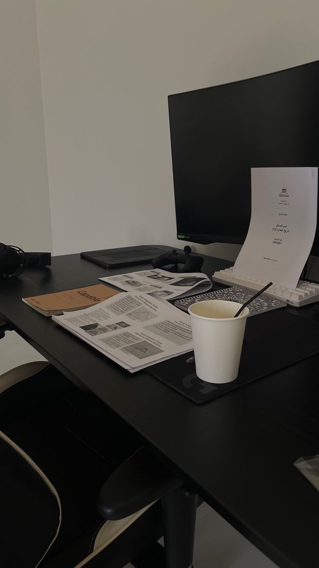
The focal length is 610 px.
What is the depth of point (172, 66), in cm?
155.4
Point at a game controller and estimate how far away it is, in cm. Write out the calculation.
Position in the image: (179, 259)
Edges: (153, 259), (203, 261)
Span in pixels = sqrt((203 - 153)^2 + (261 - 259)^2) = 50 px
True span: about 10.9 cm
Depth = focal length * true span / span in pixels = 610 * 10.9 / 50 = 133.0 cm
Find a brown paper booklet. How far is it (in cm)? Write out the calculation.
Position in the image: (70, 300)
Edges: (22, 301), (117, 290)
Span in pixels = sqrt((117 - 22)^2 + (301 - 290)^2) = 96 px
True span: about 17.5 cm
Depth = focal length * true span / span in pixels = 610 * 17.5 / 96 = 111.2 cm
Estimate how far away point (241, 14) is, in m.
1.33
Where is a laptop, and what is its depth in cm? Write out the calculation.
Position in the image: (123, 256)
Edges: (82, 257), (166, 250)
Span in pixels = sqrt((166 - 82)^2 + (257 - 250)^2) = 84 px
True span: about 20.4 cm
Depth = focal length * true span / span in pixels = 610 * 20.4 / 84 = 148.1 cm
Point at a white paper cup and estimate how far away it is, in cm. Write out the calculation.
Position in the image: (217, 339)
Edges: (217, 300), (218, 382)
Span in pixels = sqrt((218 - 217)^2 + (382 - 300)^2) = 82 px
True span: about 11.1 cm
Depth = focal length * true span / span in pixels = 610 * 11.1 / 82 = 82.6 cm
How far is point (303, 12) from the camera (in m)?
1.21
